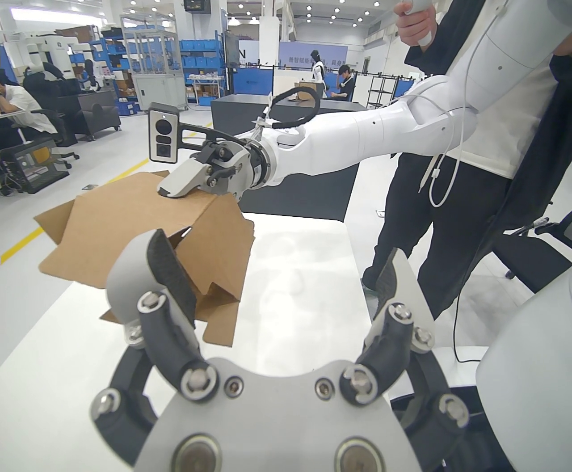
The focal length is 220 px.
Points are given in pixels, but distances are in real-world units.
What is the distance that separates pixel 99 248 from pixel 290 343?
302 millimetres

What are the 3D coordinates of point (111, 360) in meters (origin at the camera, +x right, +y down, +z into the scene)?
(-0.259, 0.187, 0.313)

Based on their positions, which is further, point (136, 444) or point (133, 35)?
point (133, 35)

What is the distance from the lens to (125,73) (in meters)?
4.60

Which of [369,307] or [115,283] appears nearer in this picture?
[115,283]

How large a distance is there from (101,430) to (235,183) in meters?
0.24

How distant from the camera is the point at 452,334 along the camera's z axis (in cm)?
105.1

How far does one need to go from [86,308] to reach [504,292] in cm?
205.9

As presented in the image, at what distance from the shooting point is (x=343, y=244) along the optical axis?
546 mm

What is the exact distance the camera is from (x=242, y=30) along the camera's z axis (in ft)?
18.47

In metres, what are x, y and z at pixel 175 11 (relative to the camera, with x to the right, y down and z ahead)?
(-2.452, -5.388, 4.596)

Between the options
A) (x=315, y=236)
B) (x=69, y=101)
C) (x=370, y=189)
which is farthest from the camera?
(x=69, y=101)

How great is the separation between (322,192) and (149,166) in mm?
2427

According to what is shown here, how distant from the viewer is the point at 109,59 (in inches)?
178.14

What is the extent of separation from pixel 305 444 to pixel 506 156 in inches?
26.76

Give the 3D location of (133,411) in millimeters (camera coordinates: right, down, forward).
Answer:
(-44, 53, 61)

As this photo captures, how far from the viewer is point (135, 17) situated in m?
4.04

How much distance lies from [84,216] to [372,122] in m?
0.39

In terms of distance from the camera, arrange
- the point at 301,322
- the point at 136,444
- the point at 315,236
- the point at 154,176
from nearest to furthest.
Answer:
the point at 136,444 < the point at 154,176 < the point at 301,322 < the point at 315,236

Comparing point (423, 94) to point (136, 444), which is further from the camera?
point (423, 94)

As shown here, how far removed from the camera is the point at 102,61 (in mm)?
4475

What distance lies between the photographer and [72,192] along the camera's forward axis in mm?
1995

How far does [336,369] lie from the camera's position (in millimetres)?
64
